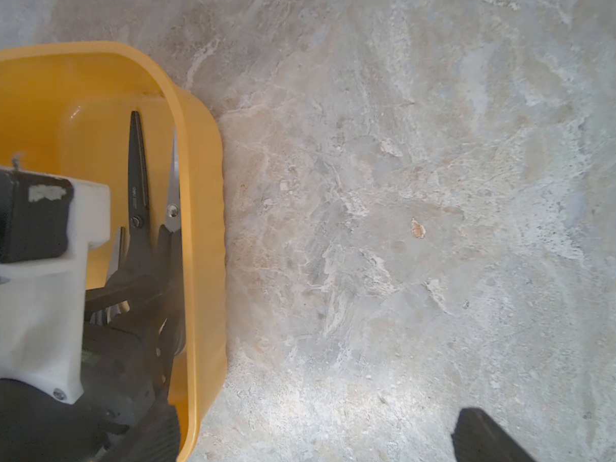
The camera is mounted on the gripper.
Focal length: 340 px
The horizontal offset in the image from the tool tip to the shallow mustard-yellow plastic storage box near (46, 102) is 7.8 inches left.
The approach depth from the fingertips to the shallow mustard-yellow plastic storage box is about 7.8 inches.
Per the wrist feed, pointing the jaws at the shallow mustard-yellow plastic storage box needs a move up.
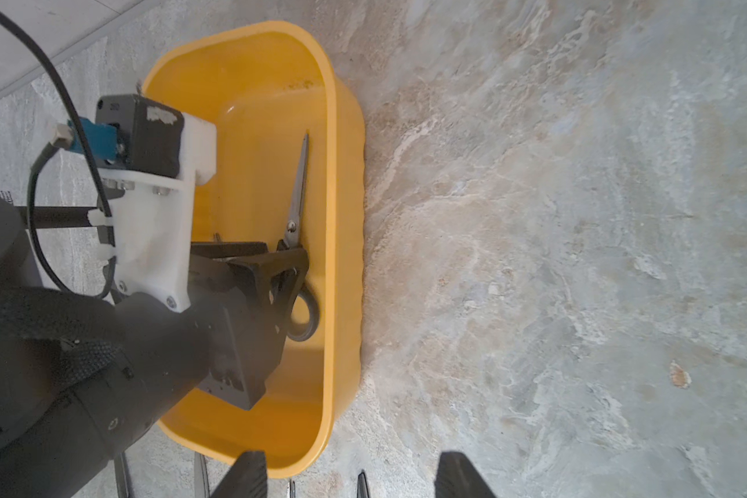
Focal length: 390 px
The horizontal offset in the image from the tool tip to the scissors near (303, 330) is 1.5 inches left.
The approach depth from the fingertips to the scissors near (303, 330) is about 6.8 inches.
Per the wrist feed, pointing the jaws at the shallow mustard-yellow plastic storage box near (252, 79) needs a move up.
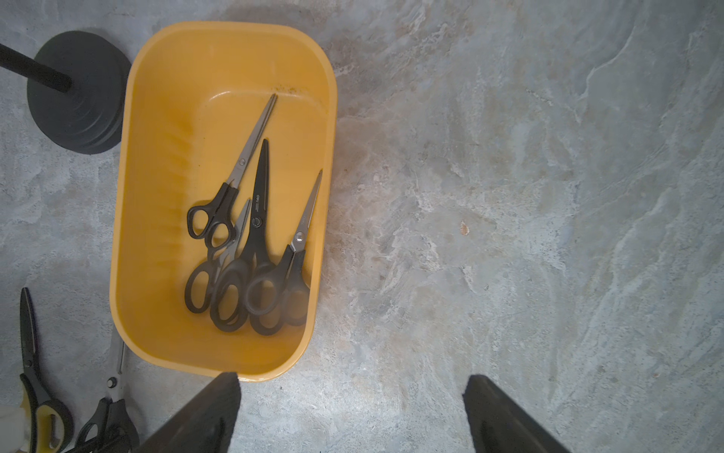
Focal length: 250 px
The horizontal offset in the image from the tool tip to the shallow mustard-yellow plastic storage box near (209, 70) is 5.1 inches left.
The approach depth from the fingertips to the shallow mustard-yellow plastic storage box is about 8.1 inches.
Per the wrist feed, pointing the jaws at the shallow mustard-yellow plastic storage box needs a move up.
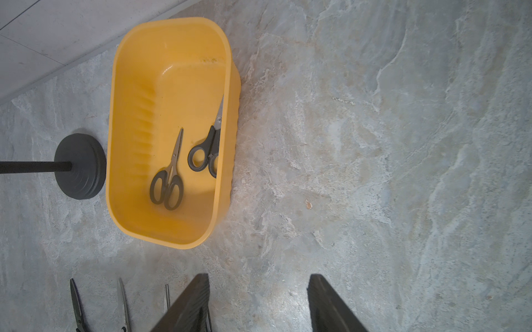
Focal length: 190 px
The horizontal offset in the image from the tool tip to the shallow mustard-yellow plastic storage box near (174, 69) is 5.3 inches left.
The approach depth from the fingertips to the scissors near (170, 181) is about 7.8 inches.
Per the wrist feed, pointing the jaws at the shallow mustard-yellow plastic storage box needs a move up.
